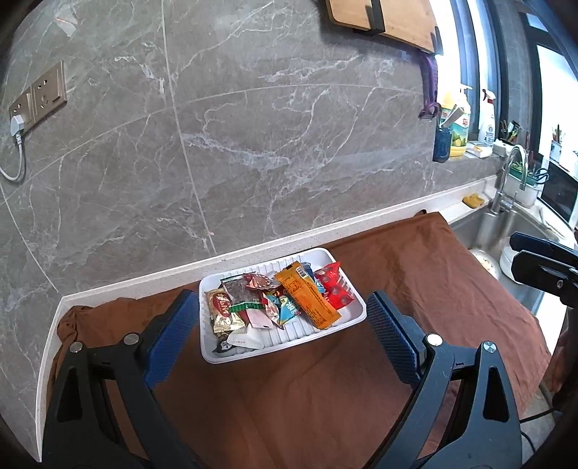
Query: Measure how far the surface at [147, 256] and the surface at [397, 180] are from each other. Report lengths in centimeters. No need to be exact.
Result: Looks like 62cm.
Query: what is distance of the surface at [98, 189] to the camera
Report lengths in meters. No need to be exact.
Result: Around 0.28m.
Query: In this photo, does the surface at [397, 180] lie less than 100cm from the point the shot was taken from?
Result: yes
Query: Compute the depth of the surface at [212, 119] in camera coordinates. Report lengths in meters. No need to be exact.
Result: It's about 0.31m away.
